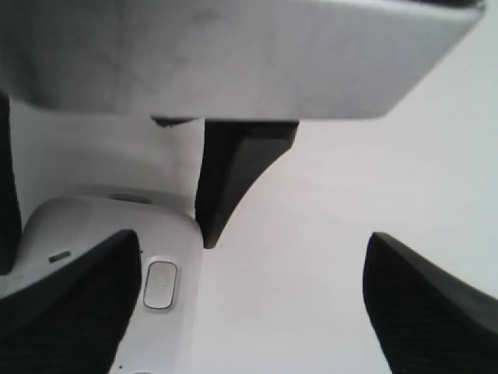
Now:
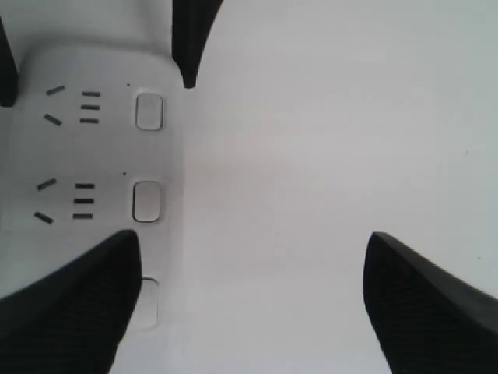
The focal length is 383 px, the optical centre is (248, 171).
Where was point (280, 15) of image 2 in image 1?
[310, 157]
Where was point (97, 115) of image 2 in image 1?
hidden
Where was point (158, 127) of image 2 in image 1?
[168, 303]
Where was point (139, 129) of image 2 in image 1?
[146, 307]
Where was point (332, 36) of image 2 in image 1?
[364, 182]
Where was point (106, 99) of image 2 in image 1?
hidden
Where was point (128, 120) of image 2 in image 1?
hidden
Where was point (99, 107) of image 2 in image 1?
hidden
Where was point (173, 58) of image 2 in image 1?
[195, 218]
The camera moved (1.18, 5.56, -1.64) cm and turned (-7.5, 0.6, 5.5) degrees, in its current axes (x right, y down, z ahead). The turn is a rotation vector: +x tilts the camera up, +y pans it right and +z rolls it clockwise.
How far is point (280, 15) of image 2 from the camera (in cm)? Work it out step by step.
Match in image 1: (310, 157)
Lens distortion: small
Without the rotation = (310, 157) rotated by (7.5, -0.6, -5.5) degrees = (303, 101)
Disparity in y = 101 - 15 = 86 px
Pixels from centre = 101 - 171 = -70 px
Depth = (focal length × move down - pixels from centre × move ahead) / disparity = (383 × 5.56 - (-70) × (-1.64)) / 86 = (2129.48 - 114.8) / 86 = 2014.68 / 86 = 23.4 cm
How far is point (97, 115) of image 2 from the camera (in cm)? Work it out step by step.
Match in image 1: hidden, so can't triangulate
Depth by eye ≈ 17.0 cm
